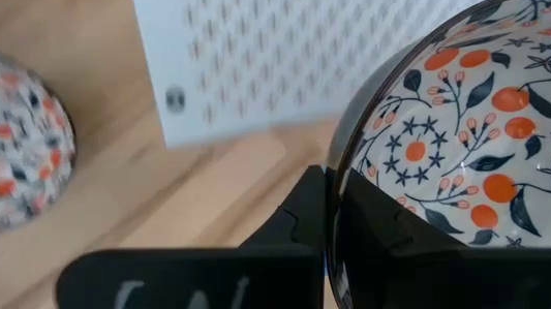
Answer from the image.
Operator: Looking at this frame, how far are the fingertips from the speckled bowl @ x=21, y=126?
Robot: That's about 26.4cm.
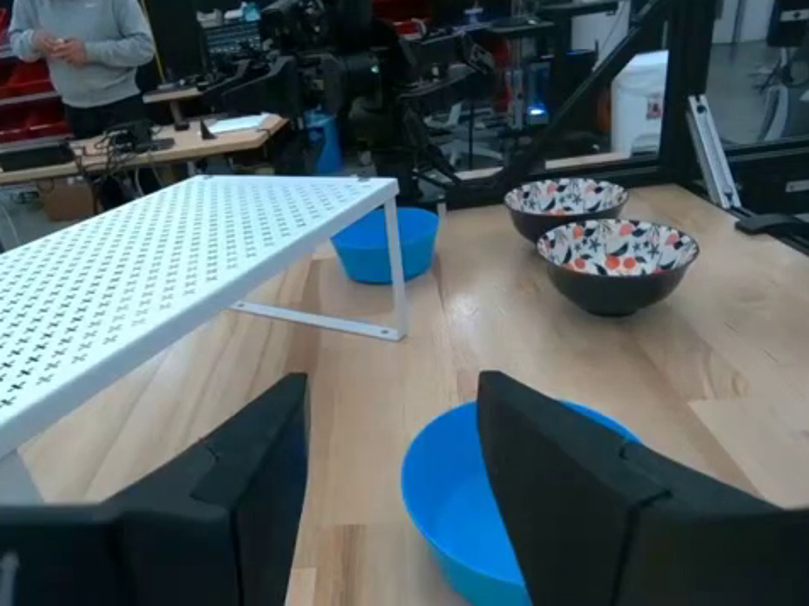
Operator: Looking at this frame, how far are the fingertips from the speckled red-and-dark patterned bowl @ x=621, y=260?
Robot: That's about 43.4cm.
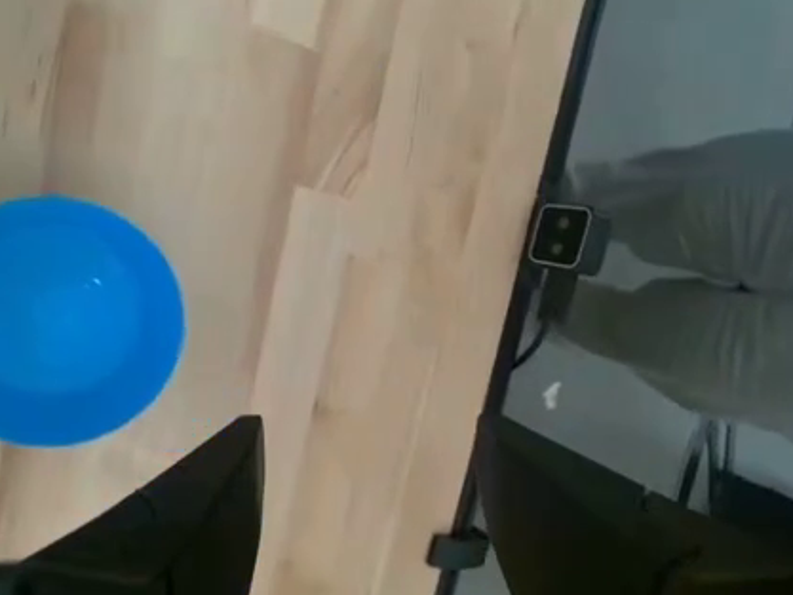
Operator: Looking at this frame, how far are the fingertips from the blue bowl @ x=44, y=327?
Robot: That's about 26.6cm.
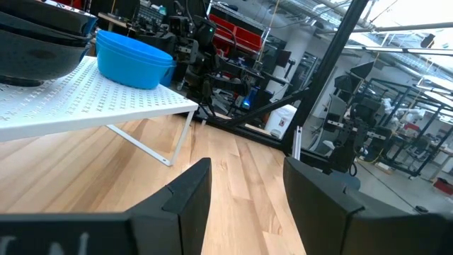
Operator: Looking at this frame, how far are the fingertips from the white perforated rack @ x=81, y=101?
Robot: That's about 22.3cm.
